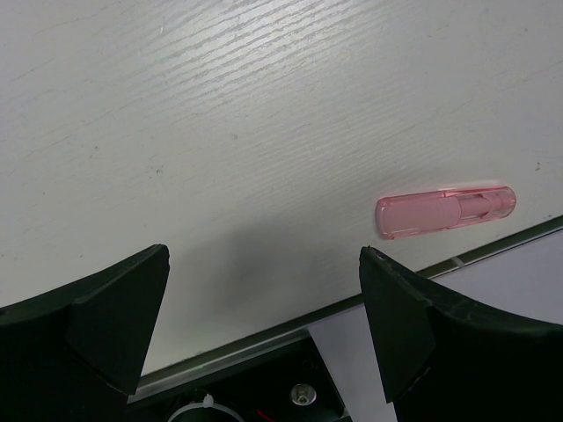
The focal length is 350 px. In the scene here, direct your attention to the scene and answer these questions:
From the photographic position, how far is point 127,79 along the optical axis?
20.8 cm

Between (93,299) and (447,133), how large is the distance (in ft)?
0.686

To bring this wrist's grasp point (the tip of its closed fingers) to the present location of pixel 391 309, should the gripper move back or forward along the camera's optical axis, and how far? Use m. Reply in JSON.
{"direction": "back", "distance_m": 0.042}

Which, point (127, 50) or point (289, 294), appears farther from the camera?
point (289, 294)

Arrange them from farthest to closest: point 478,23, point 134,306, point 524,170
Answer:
point 524,170 > point 478,23 > point 134,306

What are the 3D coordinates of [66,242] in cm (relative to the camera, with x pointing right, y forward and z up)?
(-14.5, 23.8, -1.9)

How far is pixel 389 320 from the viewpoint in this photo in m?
0.110

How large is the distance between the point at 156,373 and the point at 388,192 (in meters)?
0.219

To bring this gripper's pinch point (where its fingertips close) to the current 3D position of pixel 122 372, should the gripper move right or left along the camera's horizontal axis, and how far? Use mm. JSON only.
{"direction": "left", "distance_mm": 42}

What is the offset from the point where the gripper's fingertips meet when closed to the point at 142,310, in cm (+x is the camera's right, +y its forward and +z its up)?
(-4.1, -2.8, -1.7)

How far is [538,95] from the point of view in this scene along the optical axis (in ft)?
0.670

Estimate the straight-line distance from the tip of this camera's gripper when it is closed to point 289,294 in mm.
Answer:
103

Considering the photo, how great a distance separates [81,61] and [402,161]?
0.206 m

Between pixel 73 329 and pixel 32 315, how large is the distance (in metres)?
0.011

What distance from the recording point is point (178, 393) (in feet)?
0.861

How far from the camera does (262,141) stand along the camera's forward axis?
216 millimetres

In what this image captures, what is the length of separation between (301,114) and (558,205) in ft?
0.579

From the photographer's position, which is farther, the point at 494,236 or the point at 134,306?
the point at 494,236

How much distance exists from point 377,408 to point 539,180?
19.8 cm

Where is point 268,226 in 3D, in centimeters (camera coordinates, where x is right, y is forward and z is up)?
(-0.4, 23.0, -0.8)

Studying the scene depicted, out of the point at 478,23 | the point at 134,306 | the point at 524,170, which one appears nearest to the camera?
the point at 134,306

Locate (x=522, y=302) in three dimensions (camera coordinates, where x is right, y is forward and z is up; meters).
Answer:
(0.170, 0.235, -0.061)

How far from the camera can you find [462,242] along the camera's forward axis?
0.230 metres

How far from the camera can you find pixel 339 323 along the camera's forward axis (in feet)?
0.802

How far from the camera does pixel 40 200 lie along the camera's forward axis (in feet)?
0.756

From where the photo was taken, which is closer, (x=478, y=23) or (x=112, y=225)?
(x=478, y=23)

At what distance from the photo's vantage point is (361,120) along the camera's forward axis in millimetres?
211
